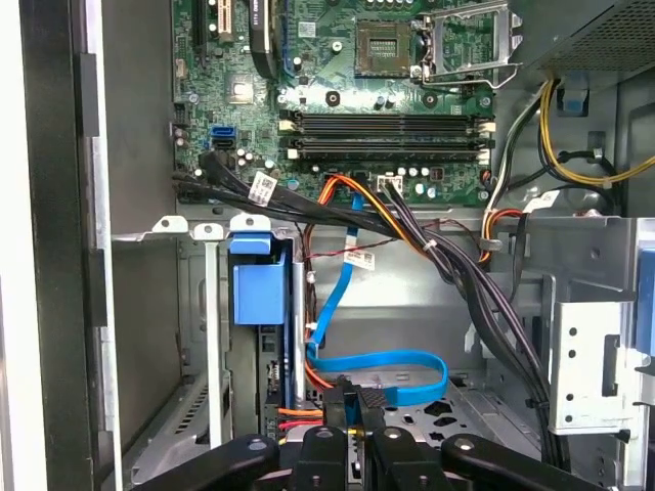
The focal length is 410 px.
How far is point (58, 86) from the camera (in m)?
0.152
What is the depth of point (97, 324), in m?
0.164
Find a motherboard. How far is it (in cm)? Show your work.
Position in the image: (305, 89)
Edges: (174, 103), (492, 103)
Size in pixels = 492 - 174 = 318 px
True size ≈ 24.2 cm
Depth = focal length × true size / size in pixels = 410 × 24.2 / 318 = 31.2 cm
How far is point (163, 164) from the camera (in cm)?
28.2
